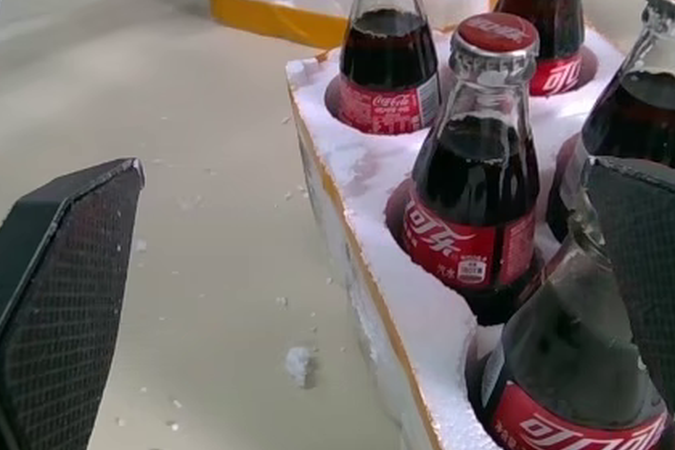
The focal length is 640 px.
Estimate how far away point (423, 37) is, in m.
0.301
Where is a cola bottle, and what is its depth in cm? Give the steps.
Position in the image: (470, 214)
Endpoints: (417, 161), (537, 172)
Size in the image = √((537 - 417)² + (172 - 161)²) = 121 px
True size ≈ 4.3 cm
Depth = focal length · true size / size in the image = 640 · 4.3 / 121 = 22.7 cm
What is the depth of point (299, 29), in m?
0.540
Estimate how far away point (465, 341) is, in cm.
21.5
